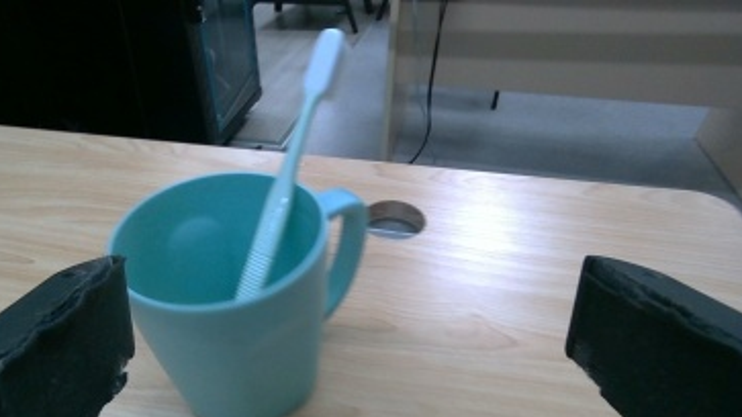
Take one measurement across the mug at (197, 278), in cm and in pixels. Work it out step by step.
Physical size ≈ 9.3 cm
Edges: (110, 246), (322, 324)
Size in the image = √((322 − 110)² + (324 − 246)²) = 226 px
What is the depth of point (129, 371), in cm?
24.4
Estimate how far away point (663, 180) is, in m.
1.495
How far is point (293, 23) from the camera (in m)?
3.201
